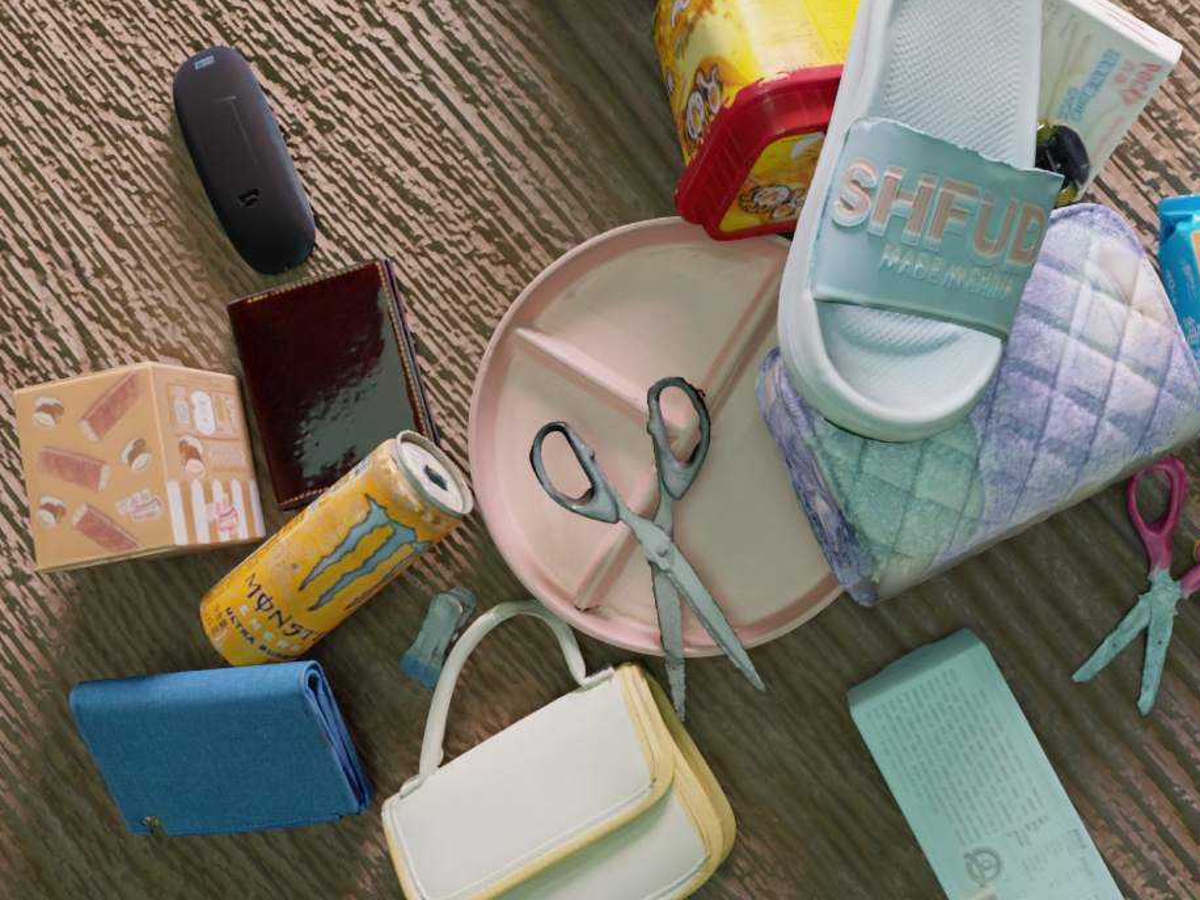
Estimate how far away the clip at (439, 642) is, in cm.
65.0
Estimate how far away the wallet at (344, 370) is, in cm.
66.2
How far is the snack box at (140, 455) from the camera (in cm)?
63.4
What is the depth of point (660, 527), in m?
0.607
